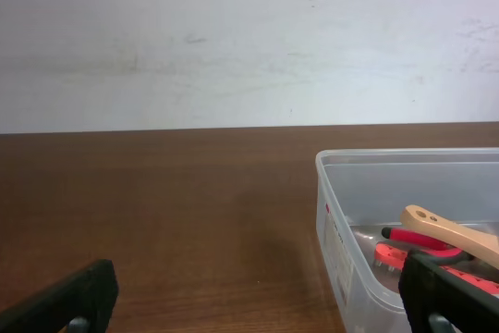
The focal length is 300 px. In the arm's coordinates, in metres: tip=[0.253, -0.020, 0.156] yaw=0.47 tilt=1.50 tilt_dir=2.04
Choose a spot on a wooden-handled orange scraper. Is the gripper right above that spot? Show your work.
Wooden-handled orange scraper: pixel (484, 245)
Where the gripper would land: below the image
Error right in the image ≈ 0.220 m
Error up in the image ≈ 0.145 m
Image right, in the arm's axes = (cos(yaw), sin(yaw)) = (cos(0.47), sin(0.47)) = (0.892, 0.453)
Image up, in the arm's axes = (-sin(yaw), cos(yaw)) = (-0.453, 0.892)
Move = error right * image right + error up * image up = 0.220 * (0.892, 0.453) + 0.145 * (-0.453, 0.892) = (0.131, 0.229) m
Goal = tip + move = (0.253, -0.020) + (0.131, 0.229) = (0.384, 0.209) m
Length of the move = sqrt(0.131^2 + 0.229^2) = 0.264 m
Lined up (within 0.02 m)? 0.264 >= 0.02, so no
